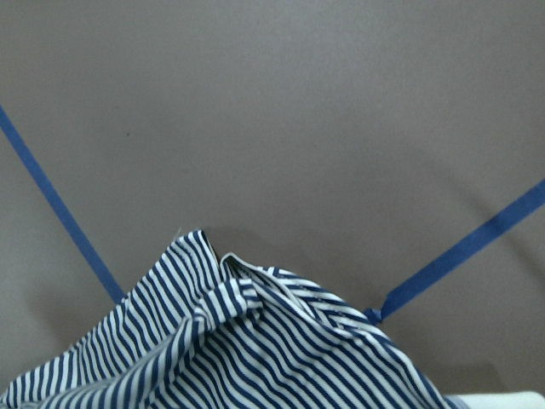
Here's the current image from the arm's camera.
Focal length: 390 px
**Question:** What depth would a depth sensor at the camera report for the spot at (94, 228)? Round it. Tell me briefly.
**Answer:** 27 cm from the camera.

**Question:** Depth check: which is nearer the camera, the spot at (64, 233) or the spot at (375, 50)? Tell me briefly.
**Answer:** Pretty sure it's the spot at (375, 50).

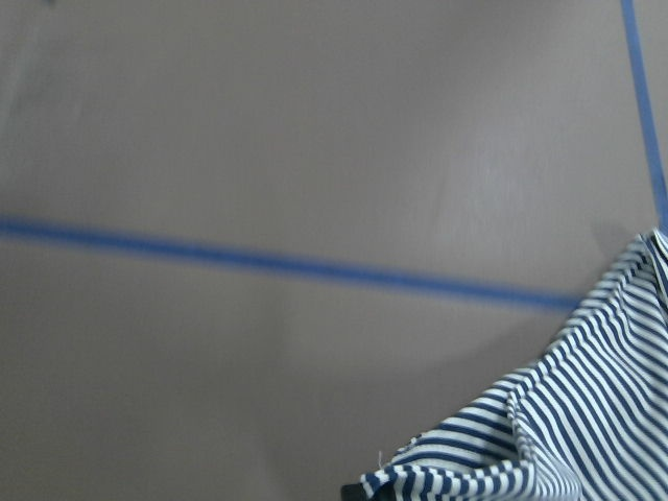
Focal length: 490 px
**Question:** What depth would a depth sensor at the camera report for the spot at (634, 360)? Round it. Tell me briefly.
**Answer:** 27 cm from the camera.

